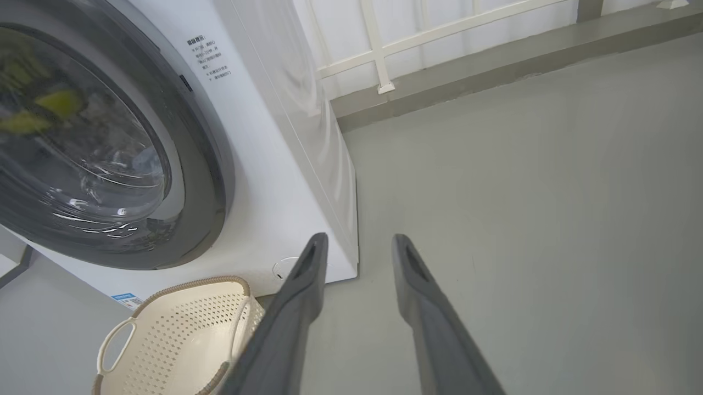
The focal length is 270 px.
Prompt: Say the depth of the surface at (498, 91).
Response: 0.907 m

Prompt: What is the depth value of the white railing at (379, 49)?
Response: 0.960 m

